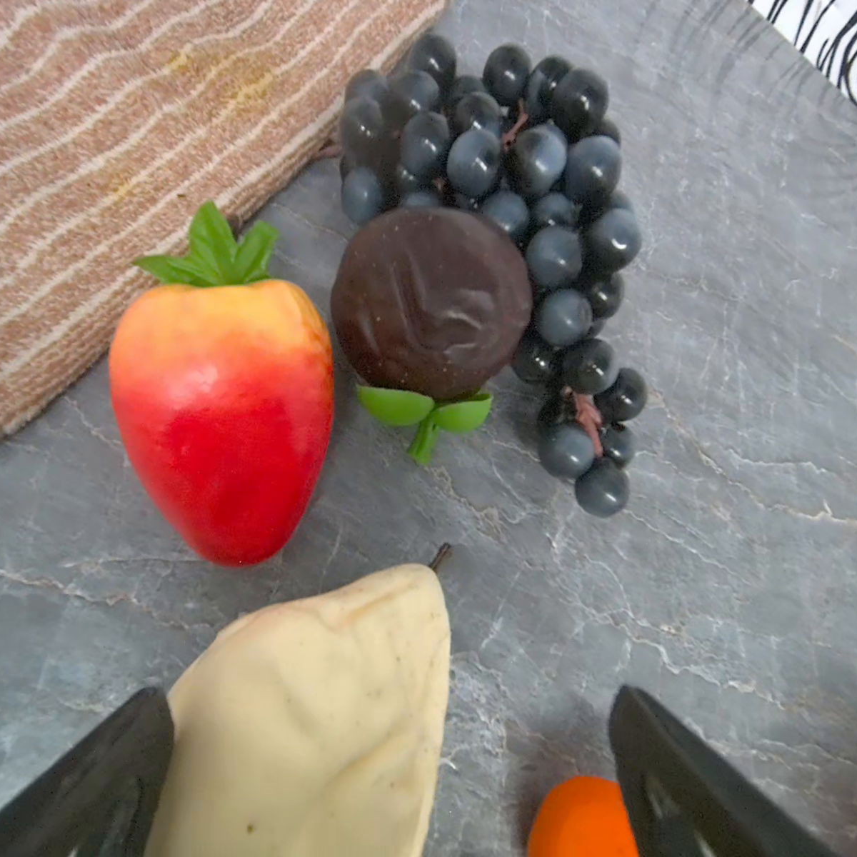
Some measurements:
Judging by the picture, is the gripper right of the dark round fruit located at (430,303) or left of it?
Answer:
Left.
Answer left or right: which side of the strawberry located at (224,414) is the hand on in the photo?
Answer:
Right.
